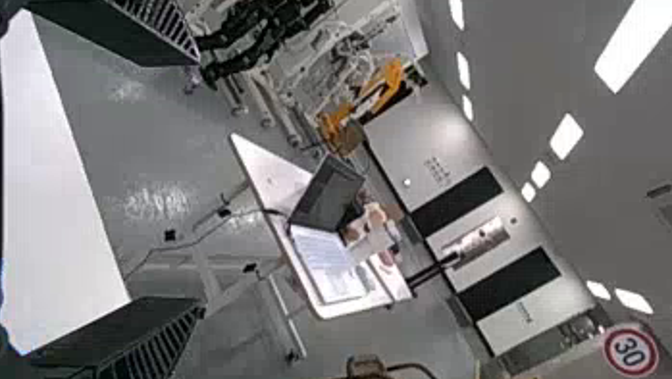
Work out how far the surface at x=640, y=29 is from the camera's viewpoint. 8.1 ft
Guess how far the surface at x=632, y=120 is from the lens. 11.0 ft
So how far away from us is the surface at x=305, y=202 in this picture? 3.9 ft
